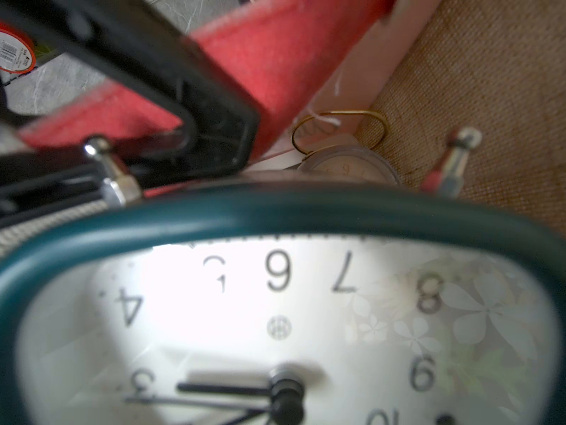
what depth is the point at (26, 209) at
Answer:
About 51 mm.
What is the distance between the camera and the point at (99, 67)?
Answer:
About 41 mm.
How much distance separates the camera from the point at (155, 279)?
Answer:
About 54 mm.
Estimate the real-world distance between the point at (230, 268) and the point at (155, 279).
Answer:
About 18 mm.
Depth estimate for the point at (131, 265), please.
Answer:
About 53 mm.
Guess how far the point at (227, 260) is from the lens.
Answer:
About 53 mm.
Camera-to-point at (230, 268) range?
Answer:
About 54 mm.
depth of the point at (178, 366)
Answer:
About 57 mm.
